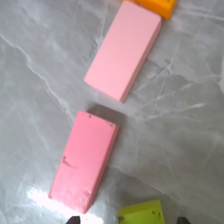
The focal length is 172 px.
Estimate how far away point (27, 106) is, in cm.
13.7
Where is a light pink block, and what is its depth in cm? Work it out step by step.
Position in the image: (122, 49)
Endpoints: (102, 92), (145, 8)
Apparent size = √((145 - 102)² + (92 - 8)²) = 94 px
True size ≈ 6.1 cm
Depth = focal length · true size / apparent size = 172 · 6.1 / 94 = 11.2 cm
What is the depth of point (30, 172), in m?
0.134
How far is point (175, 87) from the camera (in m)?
0.127
